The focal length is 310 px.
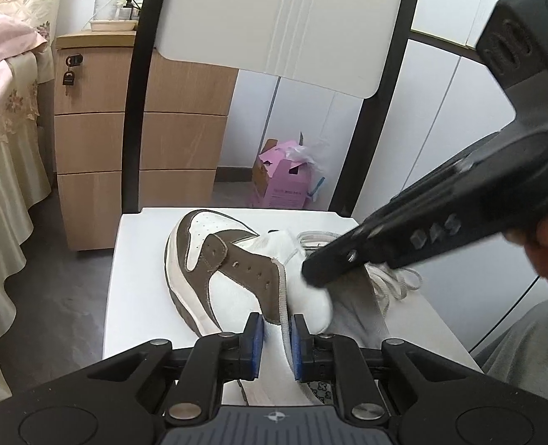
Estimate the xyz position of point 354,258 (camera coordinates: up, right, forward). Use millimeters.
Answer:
(-17, 37, 141)

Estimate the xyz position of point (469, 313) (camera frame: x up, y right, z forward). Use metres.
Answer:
(-0.169, 0.381, 0.501)

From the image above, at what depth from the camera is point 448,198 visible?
95mm

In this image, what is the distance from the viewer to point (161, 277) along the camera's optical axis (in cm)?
28.3

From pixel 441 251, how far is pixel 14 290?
2.937ft

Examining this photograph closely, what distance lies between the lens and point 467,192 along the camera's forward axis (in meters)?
0.09

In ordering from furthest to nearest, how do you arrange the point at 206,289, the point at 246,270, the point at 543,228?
the point at 206,289, the point at 246,270, the point at 543,228

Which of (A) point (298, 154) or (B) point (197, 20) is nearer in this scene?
(B) point (197, 20)

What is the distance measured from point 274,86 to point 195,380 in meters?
1.21

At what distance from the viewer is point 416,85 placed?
1.935 ft

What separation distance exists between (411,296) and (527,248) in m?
0.24

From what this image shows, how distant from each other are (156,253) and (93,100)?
1.452ft

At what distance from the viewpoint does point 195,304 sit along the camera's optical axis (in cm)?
22.7

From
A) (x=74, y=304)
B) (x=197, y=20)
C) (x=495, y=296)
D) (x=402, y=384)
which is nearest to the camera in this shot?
(x=402, y=384)

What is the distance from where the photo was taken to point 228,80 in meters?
0.64

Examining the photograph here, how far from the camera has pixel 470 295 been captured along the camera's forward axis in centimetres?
50.1

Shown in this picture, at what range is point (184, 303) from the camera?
23.6 cm

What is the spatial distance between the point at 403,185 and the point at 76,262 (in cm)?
86.4

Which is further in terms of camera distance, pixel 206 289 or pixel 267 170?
pixel 267 170

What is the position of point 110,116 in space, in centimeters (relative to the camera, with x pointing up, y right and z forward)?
(23.2, -34.5, 56.8)

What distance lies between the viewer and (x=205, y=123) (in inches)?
26.74

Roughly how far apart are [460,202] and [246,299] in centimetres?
13.4

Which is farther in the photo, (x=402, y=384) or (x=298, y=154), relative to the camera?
(x=298, y=154)
